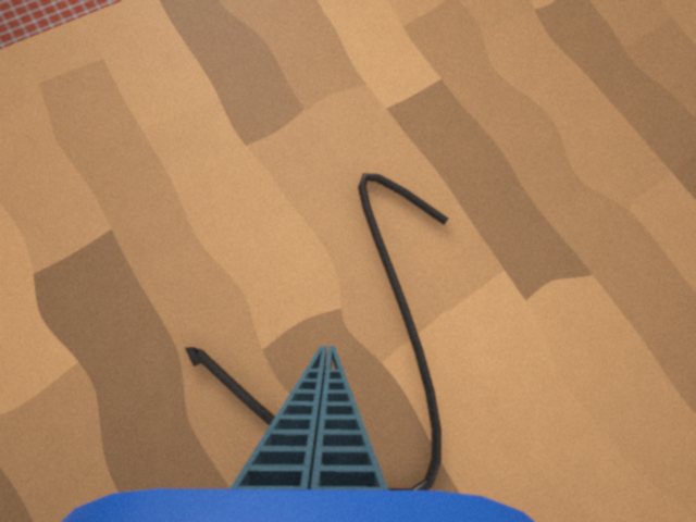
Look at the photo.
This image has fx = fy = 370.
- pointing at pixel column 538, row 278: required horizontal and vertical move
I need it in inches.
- right: 4.7 in and up: 0.0 in
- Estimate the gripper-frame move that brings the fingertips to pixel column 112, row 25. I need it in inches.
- left: 5.7 in, up: 5.6 in and forward: 5.8 in
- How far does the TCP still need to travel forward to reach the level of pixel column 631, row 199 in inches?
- 4.1 in
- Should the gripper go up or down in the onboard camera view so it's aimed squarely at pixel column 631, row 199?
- up
